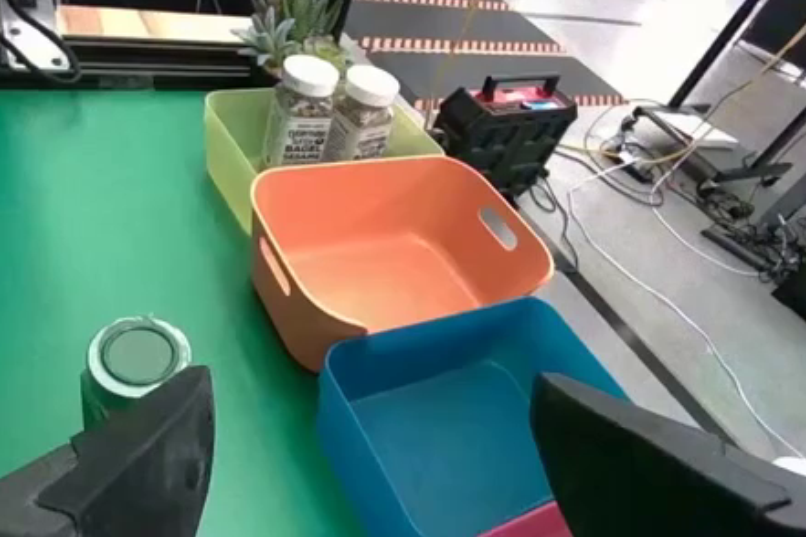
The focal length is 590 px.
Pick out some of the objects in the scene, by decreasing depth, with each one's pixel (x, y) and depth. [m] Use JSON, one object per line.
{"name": "green succulent plant", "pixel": [328, 48], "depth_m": 0.584}
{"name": "green succulent plant", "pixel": [267, 41], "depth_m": 0.565}
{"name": "green plastic bin", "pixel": [234, 119], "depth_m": 0.516}
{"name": "spice jar with white lid", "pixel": [362, 117], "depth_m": 0.498}
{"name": "spice jar with white lid", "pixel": [298, 126], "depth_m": 0.498}
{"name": "orange plastic bin", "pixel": [340, 251], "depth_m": 0.495}
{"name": "green can", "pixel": [128, 358], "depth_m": 0.255}

